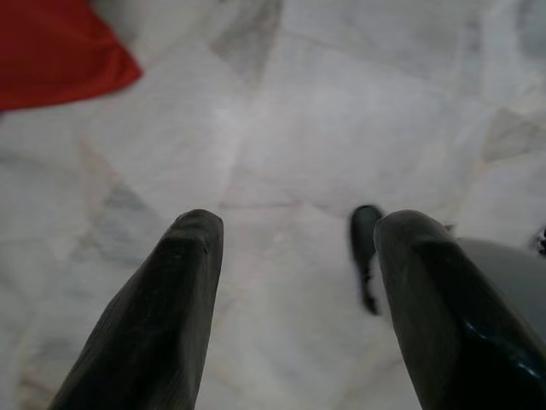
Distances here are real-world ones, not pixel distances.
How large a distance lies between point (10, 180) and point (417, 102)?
850 mm

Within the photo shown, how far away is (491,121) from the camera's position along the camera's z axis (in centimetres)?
59.1

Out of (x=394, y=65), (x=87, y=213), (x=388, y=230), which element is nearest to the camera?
(x=388, y=230)

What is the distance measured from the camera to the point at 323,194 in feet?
2.034

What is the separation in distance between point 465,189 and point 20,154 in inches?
35.48

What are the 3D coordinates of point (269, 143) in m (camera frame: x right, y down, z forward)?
(-0.010, -0.112, 0.627)

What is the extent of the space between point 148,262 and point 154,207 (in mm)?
613

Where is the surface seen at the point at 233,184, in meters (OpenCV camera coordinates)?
(-0.076, -0.036, 0.635)

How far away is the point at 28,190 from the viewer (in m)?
0.739

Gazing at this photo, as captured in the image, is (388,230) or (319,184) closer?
(388,230)

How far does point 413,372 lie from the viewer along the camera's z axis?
0.077 m

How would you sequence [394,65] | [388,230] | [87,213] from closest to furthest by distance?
[388,230], [394,65], [87,213]

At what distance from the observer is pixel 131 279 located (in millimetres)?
66

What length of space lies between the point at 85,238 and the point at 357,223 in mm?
531

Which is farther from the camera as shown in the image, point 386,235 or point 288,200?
point 288,200

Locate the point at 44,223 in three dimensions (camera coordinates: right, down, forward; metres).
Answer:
(-0.484, 0.039, 0.724)

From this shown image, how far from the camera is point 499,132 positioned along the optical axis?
1.936 ft

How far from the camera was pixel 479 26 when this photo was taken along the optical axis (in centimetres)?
58.8

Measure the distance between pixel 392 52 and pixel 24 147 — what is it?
777 millimetres

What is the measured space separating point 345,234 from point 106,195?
464mm

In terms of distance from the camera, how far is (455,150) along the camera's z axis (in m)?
0.597

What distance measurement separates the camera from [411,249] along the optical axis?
0.248ft

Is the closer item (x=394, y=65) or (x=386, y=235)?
(x=386, y=235)
